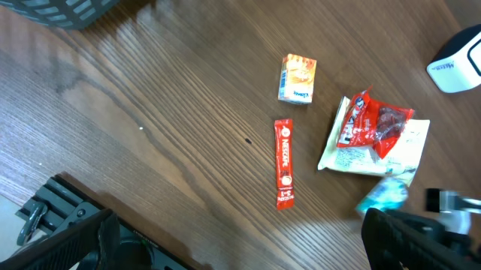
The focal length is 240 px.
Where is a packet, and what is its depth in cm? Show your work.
Position in the image: (297, 72)
Edge pixels: (294, 103), (300, 56)
Apparent size = √((300 - 294)² + (103 - 56)²) = 47 px
Physical size ≈ 7.8 cm
Distance = focal length · physical size / apparent size = 240 · 7.8 / 47 = 39.8 cm
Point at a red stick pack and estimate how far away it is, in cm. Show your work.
Position in the image: (282, 124)
Edge pixels: (283, 119), (284, 208)
Apparent size = √((284 - 283)² + (208 - 119)²) = 89 px
Physical size ≈ 15.7 cm
Distance = focal length · physical size / apparent size = 240 · 15.7 / 89 = 42.3 cm
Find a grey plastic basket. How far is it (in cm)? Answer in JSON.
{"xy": [69, 14], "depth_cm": 26.8}
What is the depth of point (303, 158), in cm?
43.9
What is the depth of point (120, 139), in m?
0.35
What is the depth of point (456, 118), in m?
0.55
